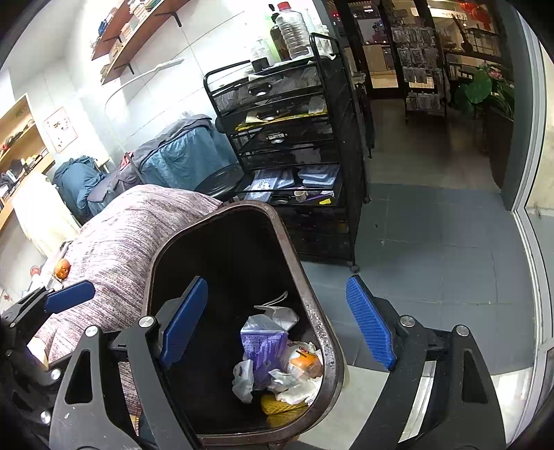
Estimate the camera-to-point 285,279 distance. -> approximately 40.8 centimetres
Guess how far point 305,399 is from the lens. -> approximately 26.8 centimetres
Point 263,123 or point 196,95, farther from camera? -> point 196,95
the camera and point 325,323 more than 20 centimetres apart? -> no
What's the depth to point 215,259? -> approximately 35.0 centimetres
